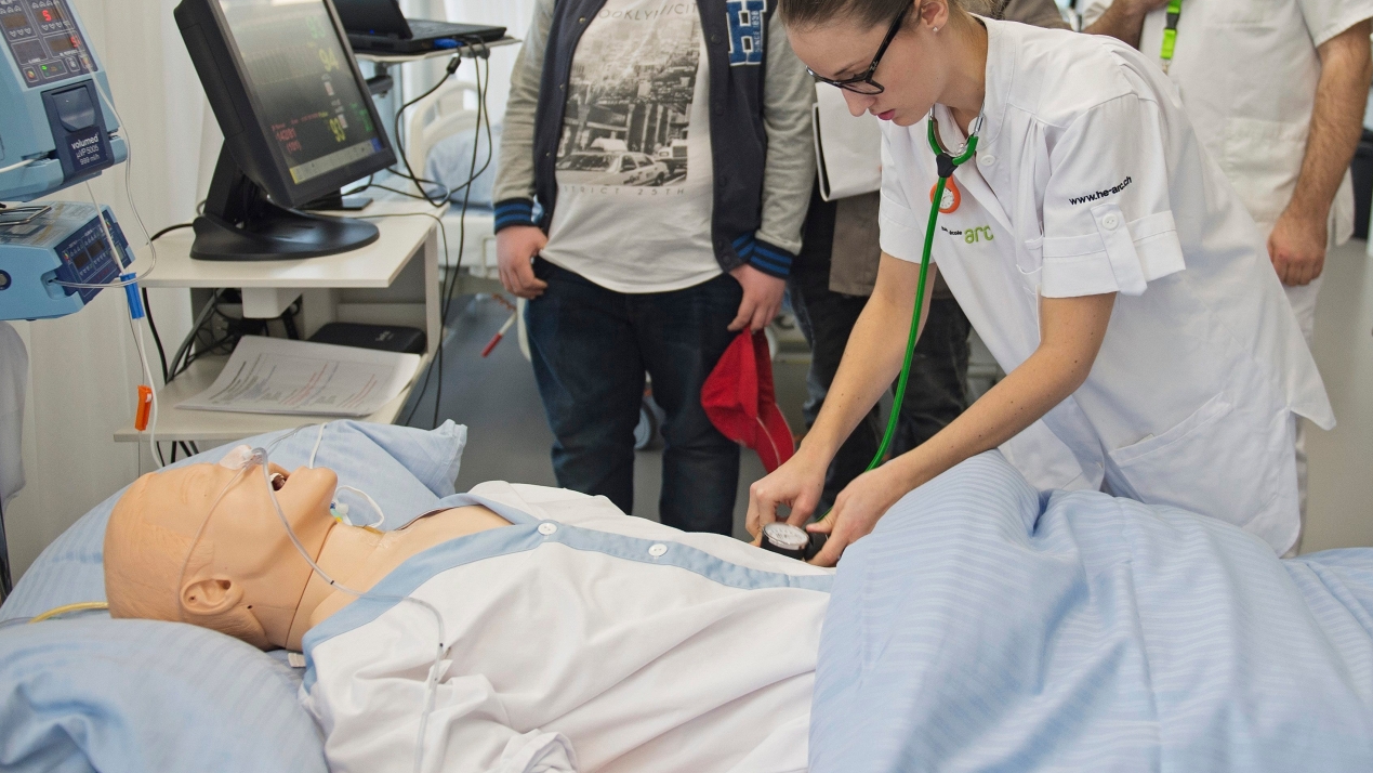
Comparing the stethoscope and the spot at [449, 653], the smaller distance from the camera belongs to the spot at [449, 653].
The depth of the computer monitor is 1.80 metres.
The spot at [597, 88] sits 1.95 metres from the camera.
Along the camera's viewing axis, the spot at [691, 62] is 1.95 metres out.
From the lens, the spot at [617, 265] is about 1.97 metres away.
